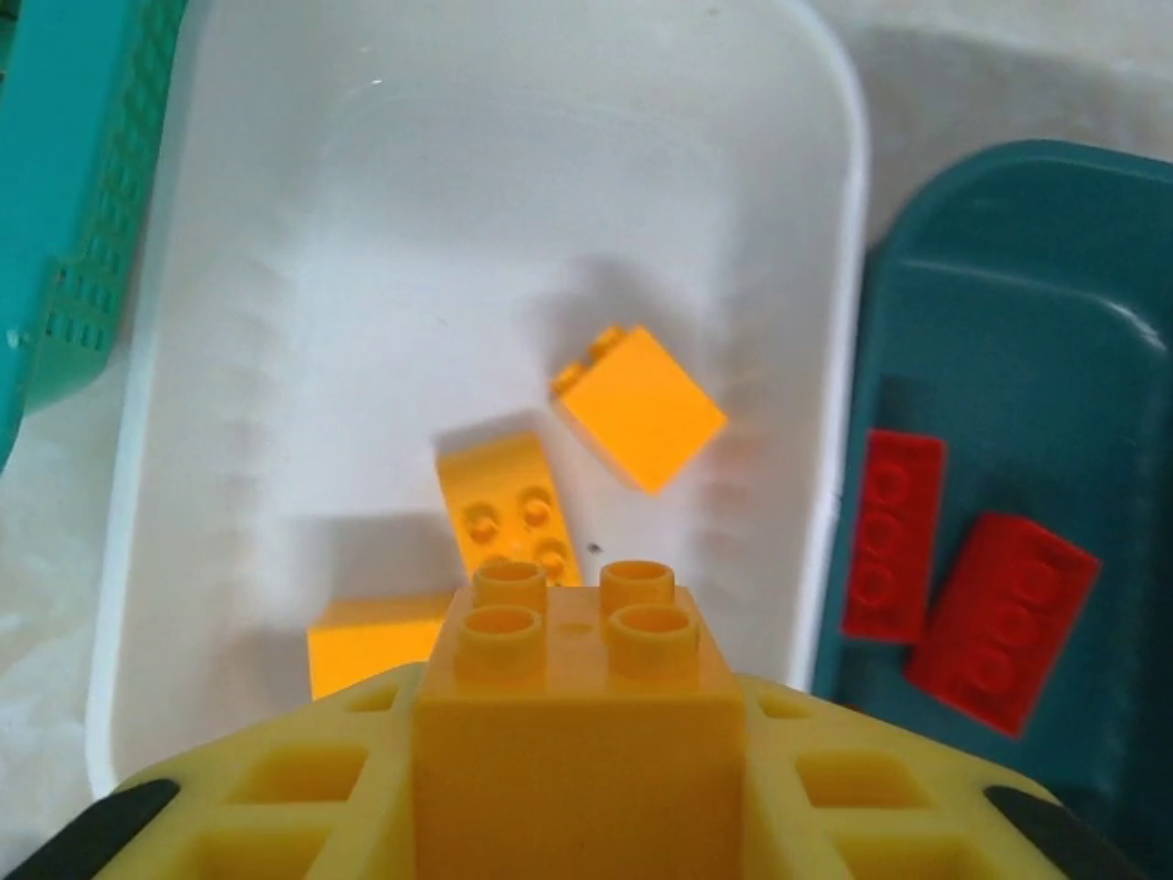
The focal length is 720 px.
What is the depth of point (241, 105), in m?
0.18
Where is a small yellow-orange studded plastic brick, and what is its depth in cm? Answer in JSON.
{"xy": [499, 484], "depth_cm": 21.3}
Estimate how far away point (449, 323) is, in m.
0.23
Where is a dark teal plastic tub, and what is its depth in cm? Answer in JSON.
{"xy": [1016, 325], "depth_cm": 25.1}
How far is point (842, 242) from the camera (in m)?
0.18
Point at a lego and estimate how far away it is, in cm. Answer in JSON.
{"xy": [636, 407], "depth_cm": 20.3}
